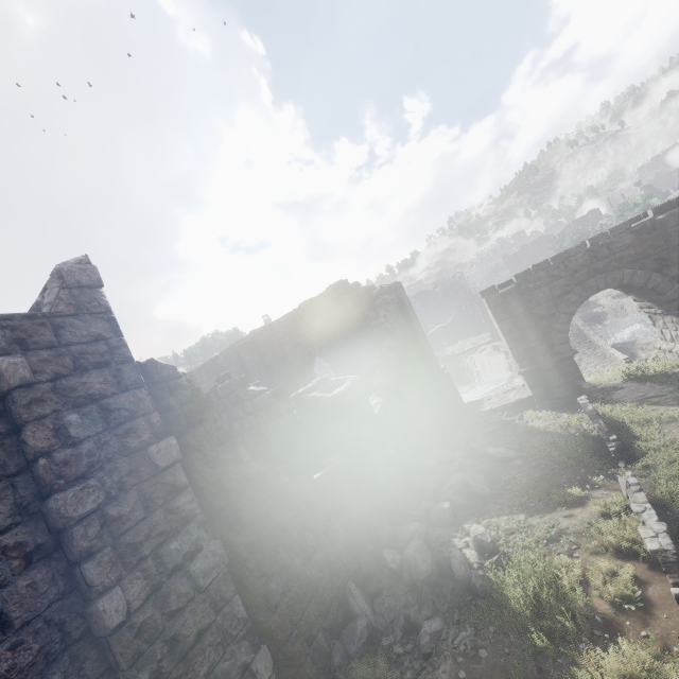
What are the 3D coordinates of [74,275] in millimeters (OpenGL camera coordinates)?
(-3341, 810, -4285)

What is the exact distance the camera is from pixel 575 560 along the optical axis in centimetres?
522

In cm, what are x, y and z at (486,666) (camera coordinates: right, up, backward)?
(190, -423, -439)

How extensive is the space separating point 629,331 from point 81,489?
37990 millimetres

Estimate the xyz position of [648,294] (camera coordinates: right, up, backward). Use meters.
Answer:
(12.01, 1.75, -13.18)

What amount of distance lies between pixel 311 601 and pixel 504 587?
2.99 m

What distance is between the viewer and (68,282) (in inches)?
164

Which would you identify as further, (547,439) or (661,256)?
(661,256)

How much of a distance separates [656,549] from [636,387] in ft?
33.8

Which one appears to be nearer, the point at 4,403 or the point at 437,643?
the point at 4,403

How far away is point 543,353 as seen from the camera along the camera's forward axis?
1372cm

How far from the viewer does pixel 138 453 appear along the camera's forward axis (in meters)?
4.02

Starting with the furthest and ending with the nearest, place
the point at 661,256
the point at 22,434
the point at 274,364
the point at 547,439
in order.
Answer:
the point at 274,364 → the point at 661,256 → the point at 547,439 → the point at 22,434

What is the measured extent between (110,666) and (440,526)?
5995mm

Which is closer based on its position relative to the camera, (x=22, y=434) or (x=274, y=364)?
(x=22, y=434)

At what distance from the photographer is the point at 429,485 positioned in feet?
30.7

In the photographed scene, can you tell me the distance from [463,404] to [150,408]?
1594 cm

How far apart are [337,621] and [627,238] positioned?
15316 mm

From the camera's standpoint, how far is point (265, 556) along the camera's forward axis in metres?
5.12

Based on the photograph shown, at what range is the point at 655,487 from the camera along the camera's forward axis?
6.31 meters

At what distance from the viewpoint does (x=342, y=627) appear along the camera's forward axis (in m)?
5.71

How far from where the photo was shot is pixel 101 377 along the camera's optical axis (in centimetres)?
404

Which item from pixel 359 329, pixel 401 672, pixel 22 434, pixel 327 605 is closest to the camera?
pixel 22 434
